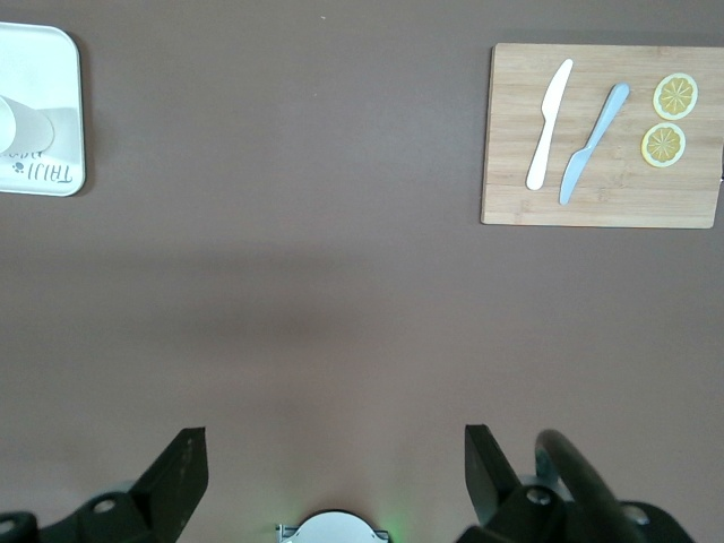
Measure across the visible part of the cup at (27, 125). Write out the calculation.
Actual size ~ 6.0 cm
Edge pixels: (27, 106), (27, 152)
Size in the image = 152 - 106 = 46 px
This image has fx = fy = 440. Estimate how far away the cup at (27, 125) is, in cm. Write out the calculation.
Distance from the camera = focal length * actual size / size in the image = 440 * 6.0 / 46 = 57.4 cm
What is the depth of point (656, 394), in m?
0.681
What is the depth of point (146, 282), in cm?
64.9
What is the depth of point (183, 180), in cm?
62.1
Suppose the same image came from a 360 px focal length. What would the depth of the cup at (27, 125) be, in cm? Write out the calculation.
Distance from the camera = focal length * actual size / size in the image = 360 * 6.0 / 46 = 47.0 cm
